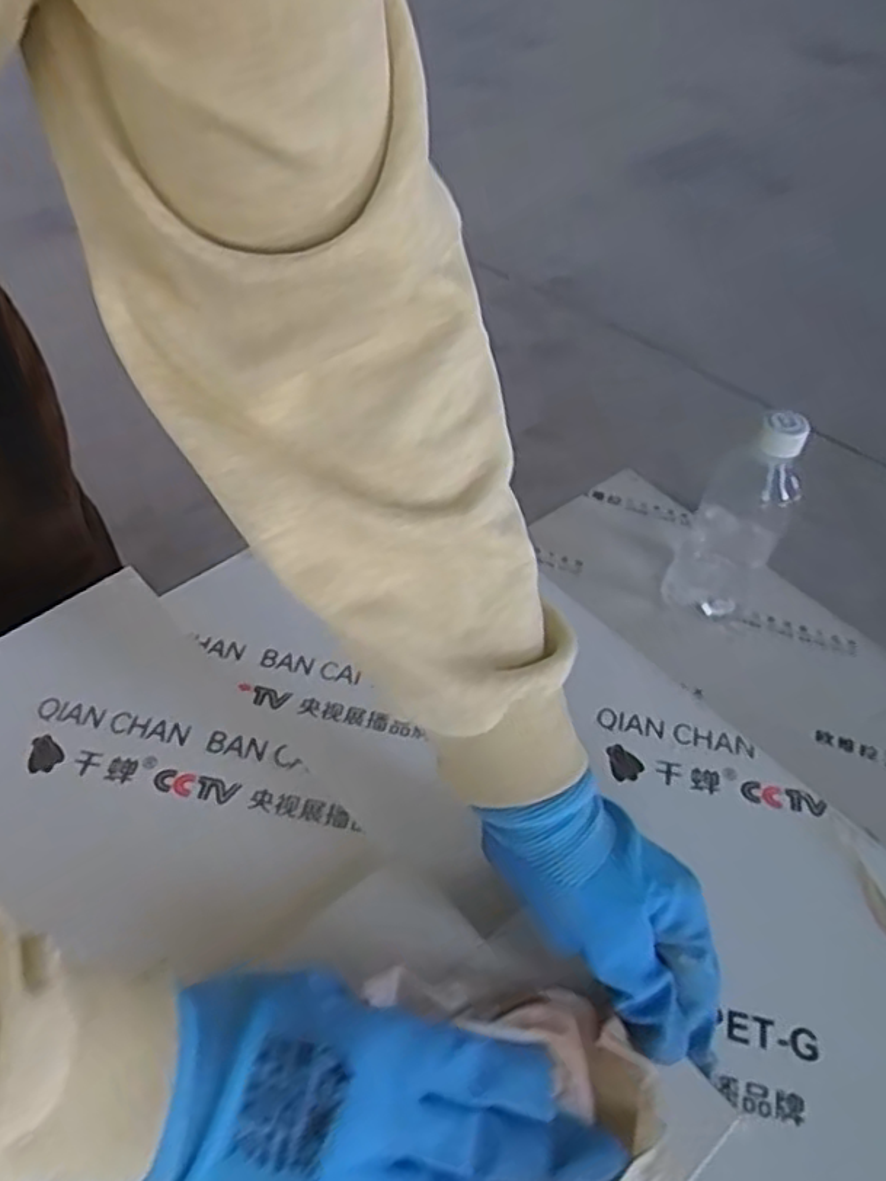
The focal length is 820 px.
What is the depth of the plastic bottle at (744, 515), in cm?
59.6
